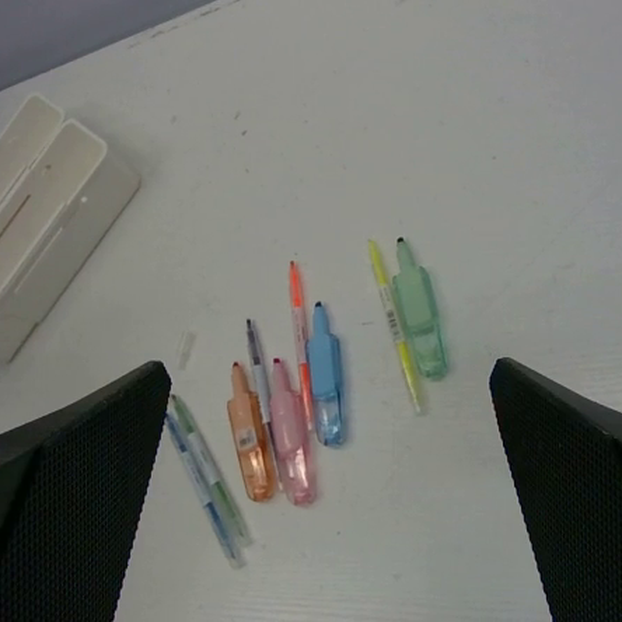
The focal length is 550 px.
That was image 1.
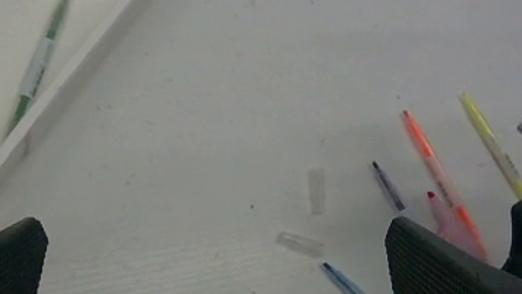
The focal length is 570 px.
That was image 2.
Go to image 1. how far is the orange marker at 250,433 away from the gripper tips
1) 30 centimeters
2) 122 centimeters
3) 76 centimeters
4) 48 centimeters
1
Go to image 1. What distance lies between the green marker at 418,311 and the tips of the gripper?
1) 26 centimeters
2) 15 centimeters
1
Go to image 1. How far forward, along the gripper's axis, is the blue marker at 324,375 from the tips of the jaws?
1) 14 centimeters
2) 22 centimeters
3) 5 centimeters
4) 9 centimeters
1
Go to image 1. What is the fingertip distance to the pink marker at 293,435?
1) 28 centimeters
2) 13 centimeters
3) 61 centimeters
1
